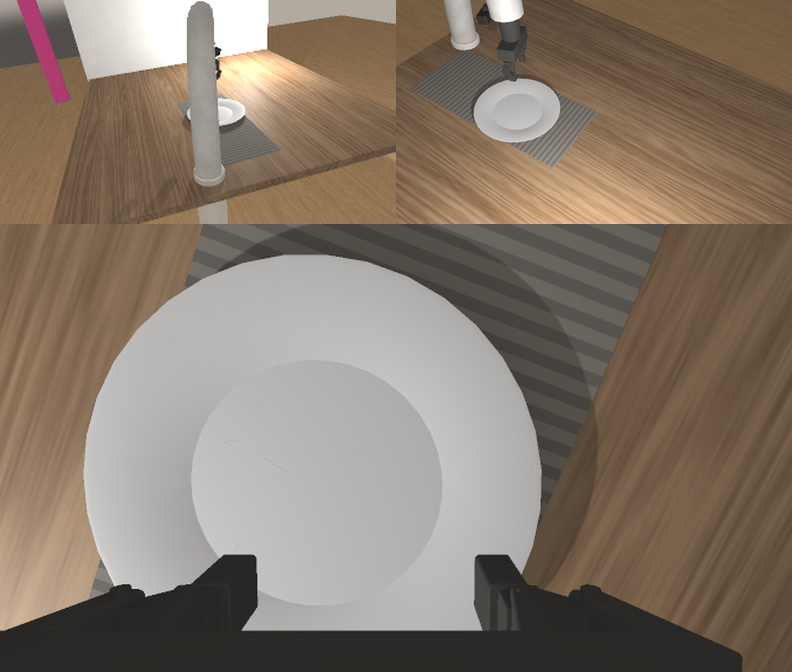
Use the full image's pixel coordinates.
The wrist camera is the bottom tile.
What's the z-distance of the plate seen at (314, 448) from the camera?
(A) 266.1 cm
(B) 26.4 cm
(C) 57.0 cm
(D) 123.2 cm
B
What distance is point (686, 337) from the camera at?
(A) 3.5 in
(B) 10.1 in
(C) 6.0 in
B
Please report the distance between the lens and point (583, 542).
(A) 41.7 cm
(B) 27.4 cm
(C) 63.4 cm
B
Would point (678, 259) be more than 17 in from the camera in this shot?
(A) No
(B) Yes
A
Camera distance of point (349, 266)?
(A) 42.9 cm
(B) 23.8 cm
B
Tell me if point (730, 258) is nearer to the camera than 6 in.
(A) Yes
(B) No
B
